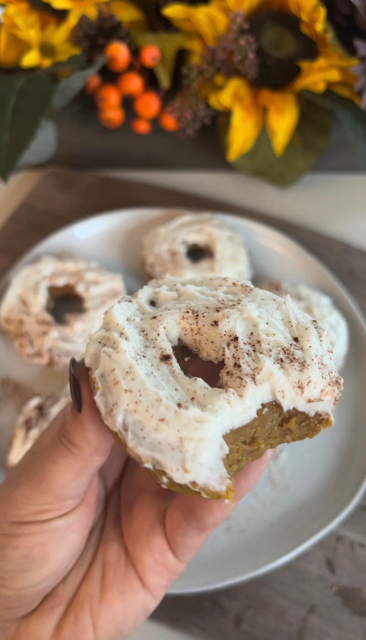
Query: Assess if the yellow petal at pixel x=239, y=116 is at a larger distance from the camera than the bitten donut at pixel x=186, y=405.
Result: Yes.
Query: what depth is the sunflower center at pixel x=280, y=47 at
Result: 37.7 centimeters.
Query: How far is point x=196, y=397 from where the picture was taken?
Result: 25.1 centimeters.
